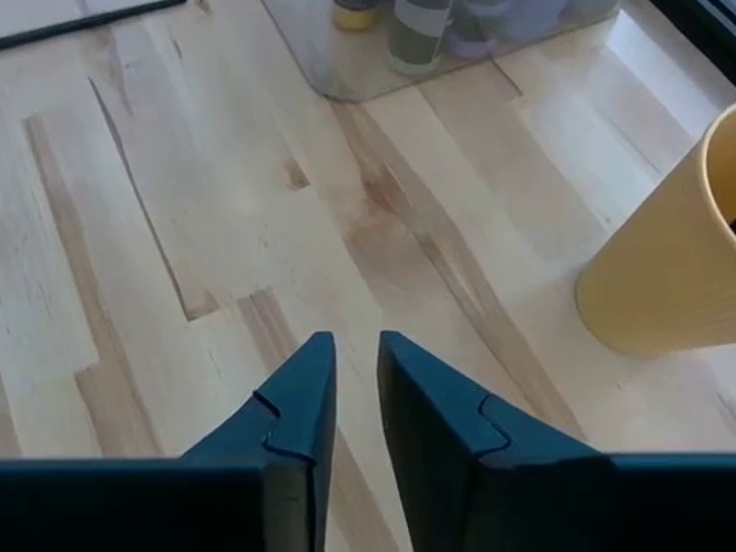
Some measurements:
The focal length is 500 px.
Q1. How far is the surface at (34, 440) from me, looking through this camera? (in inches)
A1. 8.1 inches.

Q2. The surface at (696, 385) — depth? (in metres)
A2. 0.255 metres.

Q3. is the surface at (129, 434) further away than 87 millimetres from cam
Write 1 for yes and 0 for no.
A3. 1

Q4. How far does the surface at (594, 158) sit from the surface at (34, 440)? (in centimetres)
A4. 32.4 centimetres.

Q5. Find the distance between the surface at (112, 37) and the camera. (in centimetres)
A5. 29.4 centimetres.

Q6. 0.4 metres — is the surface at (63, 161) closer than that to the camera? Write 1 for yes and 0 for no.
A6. 1

